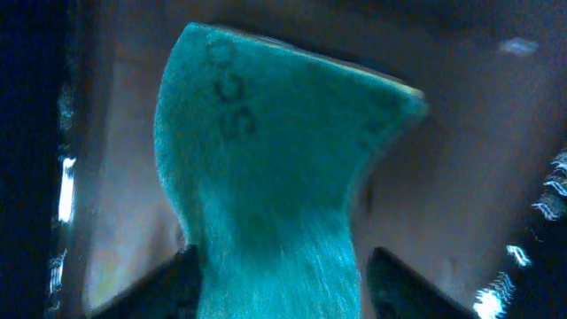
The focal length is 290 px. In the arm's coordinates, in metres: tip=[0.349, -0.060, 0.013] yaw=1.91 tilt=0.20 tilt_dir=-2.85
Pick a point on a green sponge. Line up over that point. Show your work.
Green sponge: pixel (278, 120)
Where the gripper would land: (284, 262)
Error right in the image ≈ -0.001 m
Error up in the image ≈ 0.048 m
Image right, in the arm's axes = (cos(yaw), sin(yaw)) = (cos(1.91), sin(1.91)) = (-0.333, 0.943)
Image up, in the arm's axes = (-sin(yaw), cos(yaw)) = (-0.943, -0.333)
Move = error right × image right + error up × image up = -0.001 × (-0.333, 0.943) + 0.048 × (-0.943, -0.333) = (-0.045, -0.017) m
New position = tip + move = (0.349, -0.060) + (-0.045, -0.017) = (0.304, -0.077) m
Distance to move = √((-0.045)² + (-0.017)²) = 0.048 m
Lined up already (within 0.02 m)? 0.048 ≥ 0.02, so no
